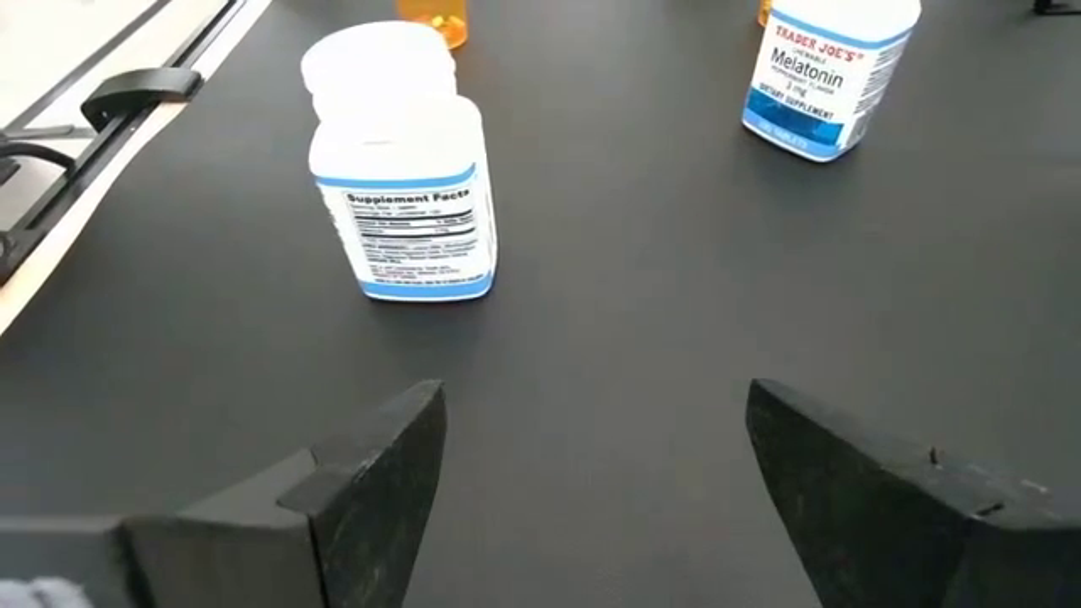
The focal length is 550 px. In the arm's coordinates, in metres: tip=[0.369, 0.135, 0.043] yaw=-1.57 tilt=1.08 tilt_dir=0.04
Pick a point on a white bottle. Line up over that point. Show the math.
White bottle: at (835, 41)
Going straight down, the gripper lands at: (594, 507)
Gap right in the picture ≈ 0.100 m
Gap up in the picture ≈ 0.155 m
Picture right, in the arm's axes = (cos(yaw), sin(yaw)) = (cos(-1.57), sin(-1.57)) = (0.001, -1.000)
Picture up, in the arm's axes = (-sin(yaw), cos(yaw)) = (1.000, 0.001)
Move = gap right * picture right + gap up * picture up = 0.100 * (0.001, -1.000) + 0.155 * (1.000, 0.001) = (0.155, -0.100) m
New position = tip + move = (0.369, 0.135) + (0.155, -0.100) = (0.524, 0.035) m
Length of the move = sqrt(0.155^2 + (-0.100)^2) = 0.184 m
Already lined up (within 0.02 m)? 0.184 >= 0.02, so no
